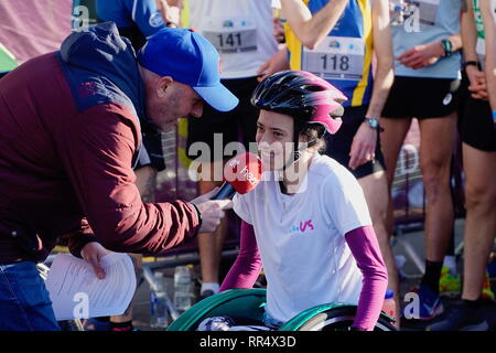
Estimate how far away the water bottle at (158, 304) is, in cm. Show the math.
Opposite edges: (159, 271), (159, 329)
True size ≈ 37.3 cm
Size in pixels = 329 − 271 = 58 px
Focal length ≈ 1980 px
Distance from the camera = focal length × true size ÷ size in pixels = 1980 × 37.3 ÷ 58 = 1273.3 cm
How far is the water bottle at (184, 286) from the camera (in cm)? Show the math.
Opposite edges: (183, 265), (182, 311)
True size ≈ 31.2 cm
Size in pixels = √((183 − 182)² + (311 − 265)²) = 46 px
Distance from the camera = focal length × true size ÷ size in pixels = 1980 × 31.2 ÷ 46 = 1343.0 cm
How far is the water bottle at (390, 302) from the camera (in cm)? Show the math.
Opposite edges: (389, 288), (389, 317)
True size ≈ 12.2 cm
Size in pixels = 317 − 288 = 29 px
Distance from the camera = focal length × true size ÷ size in pixels = 1980 × 12.2 ÷ 29 = 833.0 cm
